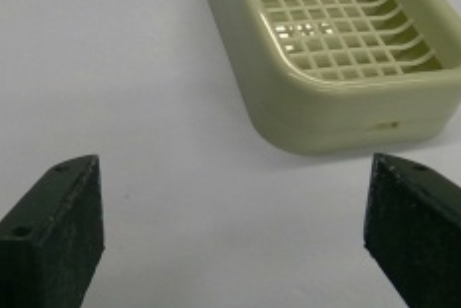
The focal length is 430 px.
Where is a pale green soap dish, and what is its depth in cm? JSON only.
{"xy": [356, 52], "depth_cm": 17.9}
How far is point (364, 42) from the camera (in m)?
0.188
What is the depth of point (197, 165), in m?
0.163
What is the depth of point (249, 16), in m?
0.167
